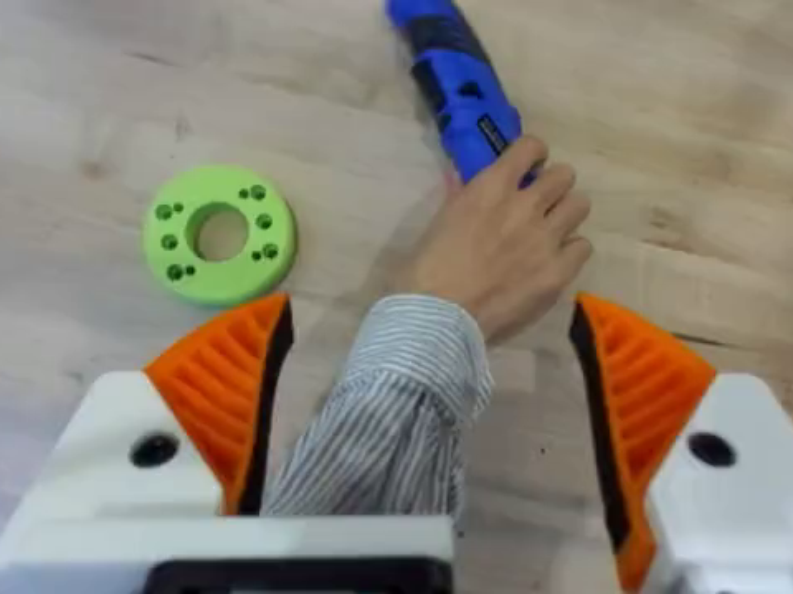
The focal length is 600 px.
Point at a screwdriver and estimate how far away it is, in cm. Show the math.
Position in the image: (461, 89)
Edges: (422, 92), (489, 64)
Size in pixels = √((489 - 422)² + (92 - 64)²) = 73 px
Physical size ≈ 4.2 cm
Depth = focal length · physical size / size in pixels = 600 · 4.2 / 73 = 34.5 cm
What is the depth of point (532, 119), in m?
0.398
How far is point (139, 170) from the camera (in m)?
0.386
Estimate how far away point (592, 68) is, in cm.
39.4
